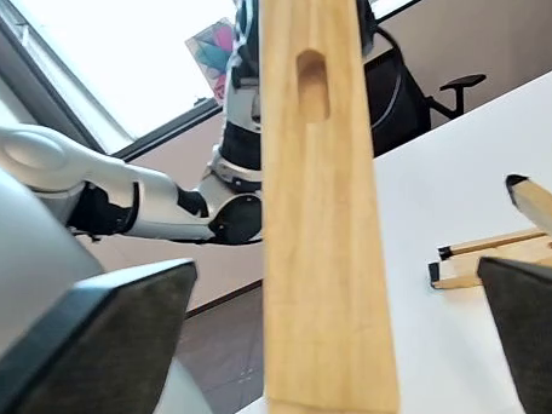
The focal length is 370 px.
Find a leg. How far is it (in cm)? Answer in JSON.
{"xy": [326, 252], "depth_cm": 9.1}
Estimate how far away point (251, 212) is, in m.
0.43
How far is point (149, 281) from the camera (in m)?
0.08
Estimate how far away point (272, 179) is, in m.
0.10
